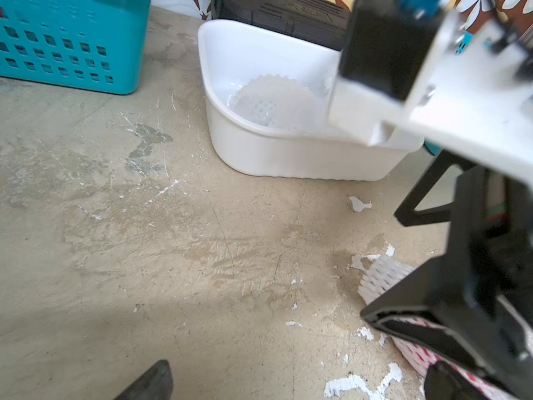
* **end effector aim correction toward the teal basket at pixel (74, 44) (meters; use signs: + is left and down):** (0.176, -0.117)
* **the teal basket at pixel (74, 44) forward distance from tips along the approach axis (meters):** 0.179
